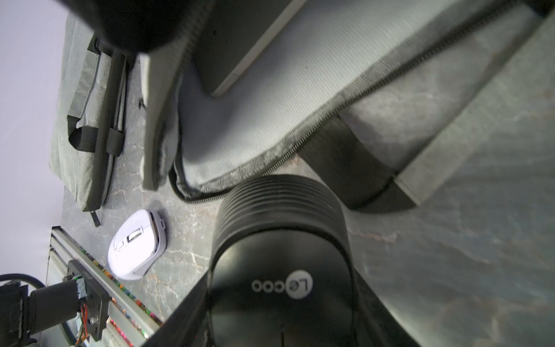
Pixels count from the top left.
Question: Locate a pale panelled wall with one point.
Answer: Pale panelled wall not visible

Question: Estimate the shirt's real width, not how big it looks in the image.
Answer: No shirt in view

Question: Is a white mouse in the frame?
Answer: Yes

